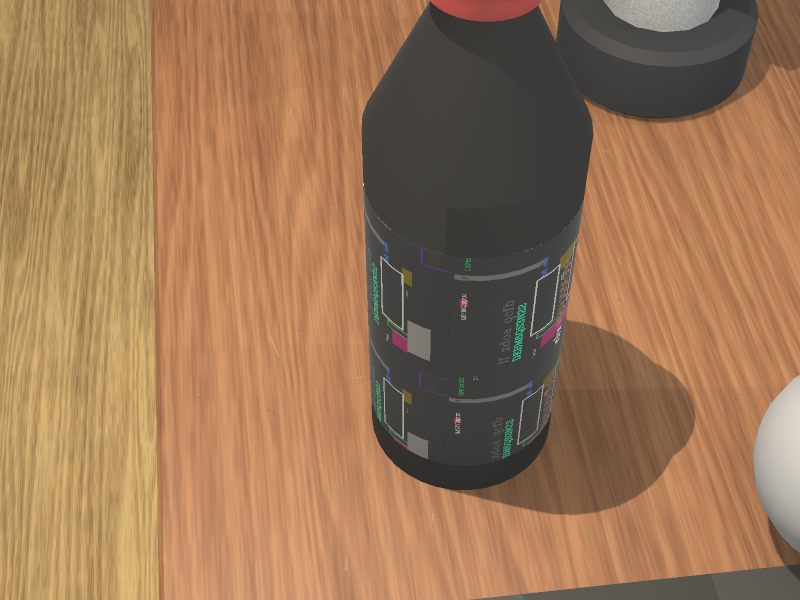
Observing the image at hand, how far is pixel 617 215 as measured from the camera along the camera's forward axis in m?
0.496

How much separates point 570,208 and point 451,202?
0.036 meters

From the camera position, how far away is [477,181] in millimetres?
311

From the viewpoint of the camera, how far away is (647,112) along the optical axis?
0.526 metres

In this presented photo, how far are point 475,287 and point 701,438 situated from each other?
132 mm

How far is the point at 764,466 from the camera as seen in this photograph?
37.3cm

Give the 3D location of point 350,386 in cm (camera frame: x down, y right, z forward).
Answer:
(3.0, -1.7, 44.2)

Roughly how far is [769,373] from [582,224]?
94 mm

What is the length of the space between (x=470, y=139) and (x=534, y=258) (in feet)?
0.142

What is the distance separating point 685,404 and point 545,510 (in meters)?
0.067

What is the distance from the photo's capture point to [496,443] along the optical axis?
1.299 ft

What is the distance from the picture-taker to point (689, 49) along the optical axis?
50.7 centimetres

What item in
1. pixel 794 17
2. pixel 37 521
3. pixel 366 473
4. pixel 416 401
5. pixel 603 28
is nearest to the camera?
pixel 416 401

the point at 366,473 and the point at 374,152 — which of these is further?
the point at 366,473

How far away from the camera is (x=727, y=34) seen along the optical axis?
1.684 feet

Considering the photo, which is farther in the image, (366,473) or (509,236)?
(366,473)

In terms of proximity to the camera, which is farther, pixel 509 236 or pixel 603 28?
pixel 603 28

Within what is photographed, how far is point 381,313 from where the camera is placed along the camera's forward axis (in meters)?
0.367

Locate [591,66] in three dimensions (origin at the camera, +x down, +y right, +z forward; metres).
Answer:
(-0.097, 0.080, 0.523)

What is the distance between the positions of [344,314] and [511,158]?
16.6cm

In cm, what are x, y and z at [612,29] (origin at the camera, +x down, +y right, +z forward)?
(-11.1, 8.7, 51.6)

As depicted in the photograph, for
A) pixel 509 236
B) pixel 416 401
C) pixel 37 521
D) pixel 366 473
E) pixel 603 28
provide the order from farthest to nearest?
pixel 37 521 > pixel 603 28 > pixel 366 473 > pixel 416 401 > pixel 509 236

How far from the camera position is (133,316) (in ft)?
5.370
